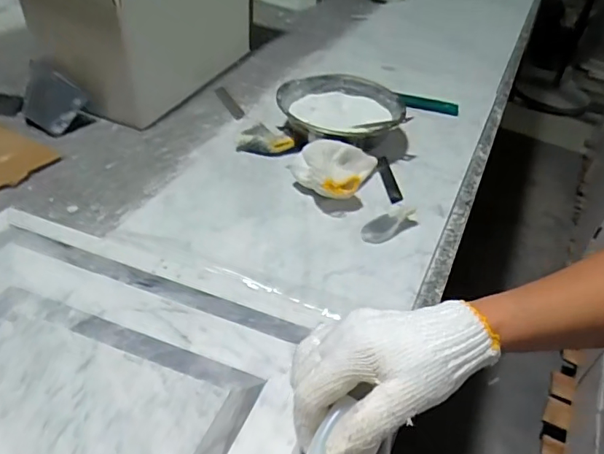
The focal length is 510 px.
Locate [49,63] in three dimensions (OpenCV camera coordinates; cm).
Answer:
(-33.2, -21.4, 71.7)

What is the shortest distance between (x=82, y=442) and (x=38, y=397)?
0.052m

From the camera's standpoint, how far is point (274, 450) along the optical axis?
13.39 inches

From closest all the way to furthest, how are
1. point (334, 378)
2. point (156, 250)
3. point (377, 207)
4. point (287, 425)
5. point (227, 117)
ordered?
point (334, 378) < point (287, 425) < point (156, 250) < point (377, 207) < point (227, 117)

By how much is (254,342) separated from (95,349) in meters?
0.123

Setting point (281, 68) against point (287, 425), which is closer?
point (287, 425)

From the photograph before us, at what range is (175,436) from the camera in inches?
13.74

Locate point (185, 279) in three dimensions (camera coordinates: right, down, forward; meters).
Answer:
(-0.105, 0.049, 0.468)

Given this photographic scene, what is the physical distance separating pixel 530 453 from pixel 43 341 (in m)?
1.214

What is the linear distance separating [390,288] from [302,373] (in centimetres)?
18.1

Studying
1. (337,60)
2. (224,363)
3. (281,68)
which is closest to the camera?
(224,363)

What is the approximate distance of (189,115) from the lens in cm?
77.6

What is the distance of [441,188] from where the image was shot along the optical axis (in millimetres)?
633

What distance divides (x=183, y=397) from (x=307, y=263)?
187 mm

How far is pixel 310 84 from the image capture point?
77.0 cm

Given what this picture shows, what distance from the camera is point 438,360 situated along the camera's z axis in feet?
0.999

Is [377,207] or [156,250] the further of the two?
[377,207]

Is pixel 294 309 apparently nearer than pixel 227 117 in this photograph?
Yes

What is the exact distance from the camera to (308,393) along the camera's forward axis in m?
0.310

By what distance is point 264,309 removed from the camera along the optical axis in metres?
0.445

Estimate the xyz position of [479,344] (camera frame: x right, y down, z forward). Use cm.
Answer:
(11.4, 7.5, 31.4)

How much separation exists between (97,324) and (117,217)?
17.0 centimetres

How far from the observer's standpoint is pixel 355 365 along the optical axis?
1.002ft
